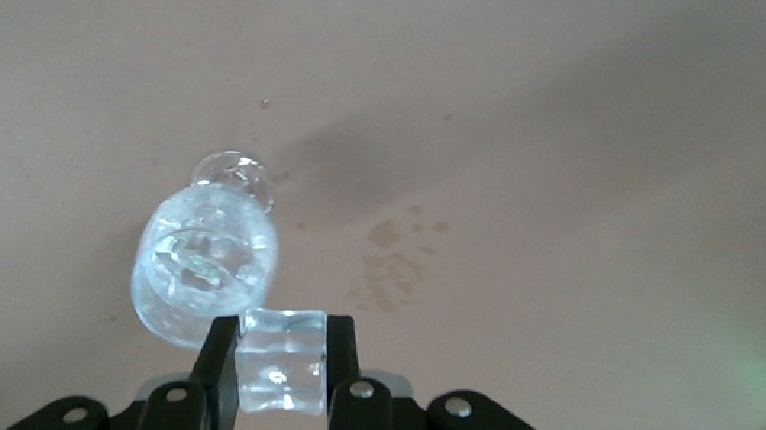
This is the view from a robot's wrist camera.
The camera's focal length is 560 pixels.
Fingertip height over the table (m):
0.302
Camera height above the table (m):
0.455
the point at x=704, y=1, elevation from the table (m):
0.000
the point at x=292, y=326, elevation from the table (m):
0.313
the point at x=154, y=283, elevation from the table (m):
0.138
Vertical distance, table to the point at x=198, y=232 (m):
0.131
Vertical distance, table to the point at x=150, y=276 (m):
0.137
